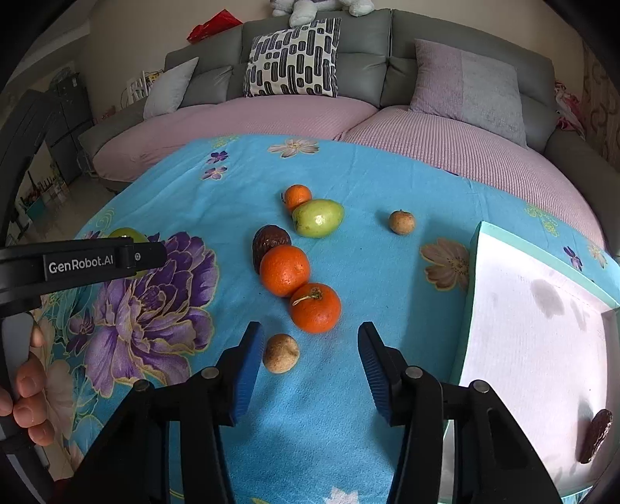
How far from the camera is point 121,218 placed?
26.8cm

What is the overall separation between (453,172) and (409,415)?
417mm

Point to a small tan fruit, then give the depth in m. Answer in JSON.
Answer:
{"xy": [281, 353], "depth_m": 0.138}

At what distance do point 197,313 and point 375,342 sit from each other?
144mm

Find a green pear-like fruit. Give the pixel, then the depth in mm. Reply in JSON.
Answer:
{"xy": [318, 218], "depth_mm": 210}

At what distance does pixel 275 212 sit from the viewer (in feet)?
0.83

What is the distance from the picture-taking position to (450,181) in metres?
0.28

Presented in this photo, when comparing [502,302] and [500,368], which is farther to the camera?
[502,302]

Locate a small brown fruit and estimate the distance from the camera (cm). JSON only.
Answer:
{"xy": [402, 222], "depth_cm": 21.0}

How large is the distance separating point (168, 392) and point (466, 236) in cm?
28.0

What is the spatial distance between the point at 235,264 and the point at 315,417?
0.472 feet

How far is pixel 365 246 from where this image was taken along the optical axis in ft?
0.71

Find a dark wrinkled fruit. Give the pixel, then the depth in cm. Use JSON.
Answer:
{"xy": [269, 242], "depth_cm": 19.0}

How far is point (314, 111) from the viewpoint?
0.54 metres

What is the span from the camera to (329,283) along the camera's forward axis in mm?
189

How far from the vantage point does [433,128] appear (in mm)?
435

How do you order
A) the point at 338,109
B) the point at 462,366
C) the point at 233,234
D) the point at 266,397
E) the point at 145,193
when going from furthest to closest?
1. the point at 338,109
2. the point at 145,193
3. the point at 233,234
4. the point at 266,397
5. the point at 462,366

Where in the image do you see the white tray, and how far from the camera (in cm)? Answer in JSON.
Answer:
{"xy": [475, 271], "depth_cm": 14.7}

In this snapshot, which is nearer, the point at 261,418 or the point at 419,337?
the point at 261,418

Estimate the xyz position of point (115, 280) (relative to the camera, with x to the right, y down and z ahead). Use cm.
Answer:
(-21.6, 1.6, 20.1)

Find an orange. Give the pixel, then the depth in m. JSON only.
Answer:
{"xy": [315, 308], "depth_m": 0.150}

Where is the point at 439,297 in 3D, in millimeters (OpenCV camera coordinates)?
(107, 25, 173)

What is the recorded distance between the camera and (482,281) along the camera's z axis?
0.566ft
